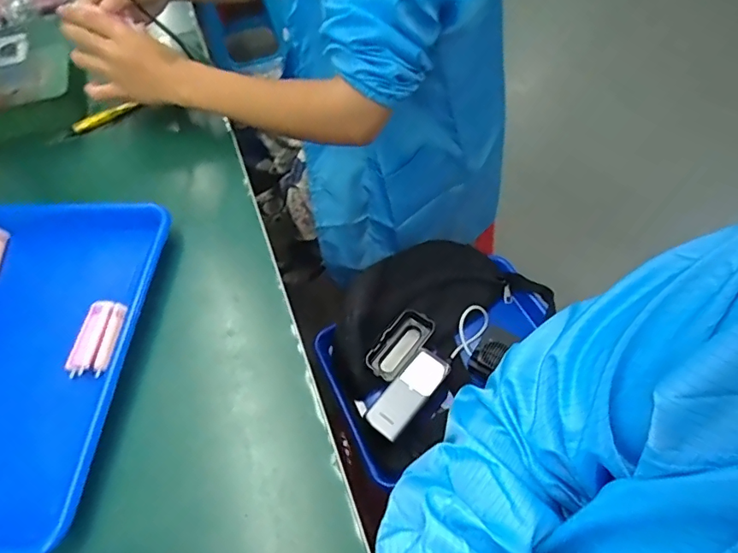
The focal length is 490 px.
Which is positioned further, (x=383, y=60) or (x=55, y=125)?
(x=55, y=125)

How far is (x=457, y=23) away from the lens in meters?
0.601

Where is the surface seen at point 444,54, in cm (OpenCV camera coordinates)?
(10.2, -29.9, 65.7)

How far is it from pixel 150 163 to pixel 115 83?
129mm

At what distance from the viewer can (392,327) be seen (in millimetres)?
728

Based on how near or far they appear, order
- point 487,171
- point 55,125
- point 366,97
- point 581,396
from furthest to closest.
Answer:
point 487,171, point 55,125, point 366,97, point 581,396

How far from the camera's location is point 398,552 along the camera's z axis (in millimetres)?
340

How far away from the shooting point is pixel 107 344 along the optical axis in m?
0.449

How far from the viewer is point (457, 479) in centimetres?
36.6

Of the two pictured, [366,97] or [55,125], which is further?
[55,125]

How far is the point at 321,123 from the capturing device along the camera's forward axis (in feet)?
1.996

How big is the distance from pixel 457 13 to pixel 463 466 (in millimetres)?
500

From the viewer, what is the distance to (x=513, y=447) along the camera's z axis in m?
0.367

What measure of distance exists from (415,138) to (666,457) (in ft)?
2.064

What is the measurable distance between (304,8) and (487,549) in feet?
2.088

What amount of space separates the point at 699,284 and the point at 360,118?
441 mm

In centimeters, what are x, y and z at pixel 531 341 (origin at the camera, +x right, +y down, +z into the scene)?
(12.8, 5.1, 38.4)

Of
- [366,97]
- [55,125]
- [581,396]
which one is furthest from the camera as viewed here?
[55,125]

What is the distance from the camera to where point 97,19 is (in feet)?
1.954

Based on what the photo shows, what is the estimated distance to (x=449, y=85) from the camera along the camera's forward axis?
711 mm

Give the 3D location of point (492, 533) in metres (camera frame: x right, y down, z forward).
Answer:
(0.082, 0.170, 0.326)

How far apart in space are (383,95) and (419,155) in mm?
246

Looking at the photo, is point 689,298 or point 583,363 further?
point 583,363
